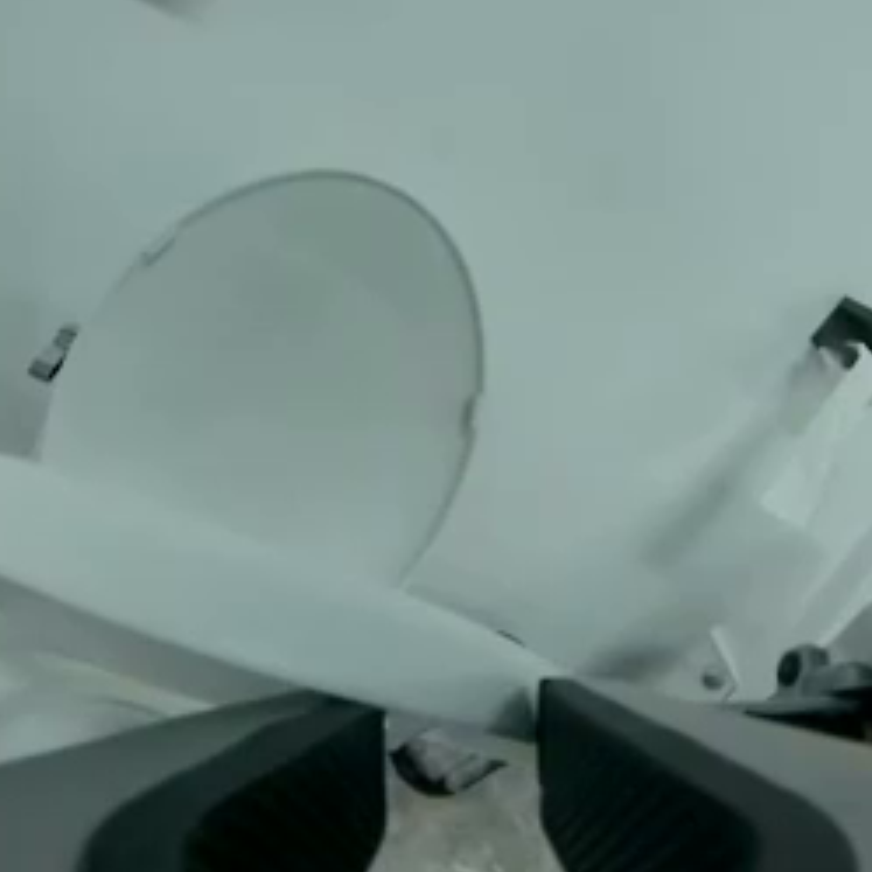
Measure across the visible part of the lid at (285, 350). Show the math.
Real size: about 30.5 cm
Edges: (118, 288), (469, 419)
Size in the image = sqrt((469 - 118)^2 + (419 - 288)^2) = 375 px
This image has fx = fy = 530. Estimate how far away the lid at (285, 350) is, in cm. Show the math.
Depth = focal length * real size / size in the image = 530 * 30.5 / 375 = 43.1 cm
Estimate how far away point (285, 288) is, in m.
0.40
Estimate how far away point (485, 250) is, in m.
0.67
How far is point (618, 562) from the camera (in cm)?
99.5
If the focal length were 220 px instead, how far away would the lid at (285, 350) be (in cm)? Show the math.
Depth = focal length * real size / size in the image = 220 * 30.5 / 375 = 17.9 cm
